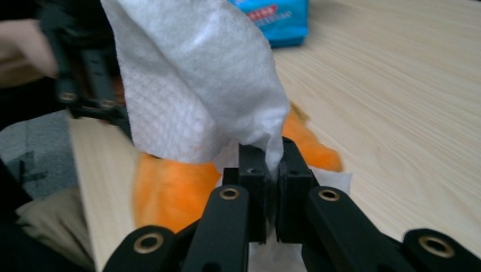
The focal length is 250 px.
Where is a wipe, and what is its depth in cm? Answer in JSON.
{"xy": [205, 99], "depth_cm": 8.2}
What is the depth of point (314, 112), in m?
0.265
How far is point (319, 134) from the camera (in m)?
0.245
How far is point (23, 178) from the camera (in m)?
1.132
